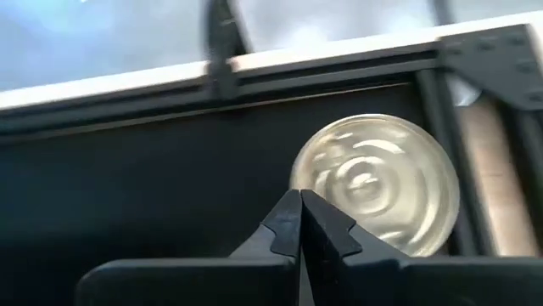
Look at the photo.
pixel (x=527, y=143) depth (mm): 179
pixel (x=151, y=189) camera depth (mm): 215
depth at pixel (x=261, y=126) (mm): 214
farther from viewpoint pixel (x=340, y=284) vs pixel (x=529, y=164): pixel (x=529, y=164)
depth of pixel (x=85, y=148) (mm): 230
pixel (x=450, y=53) observed depth (mm): 189
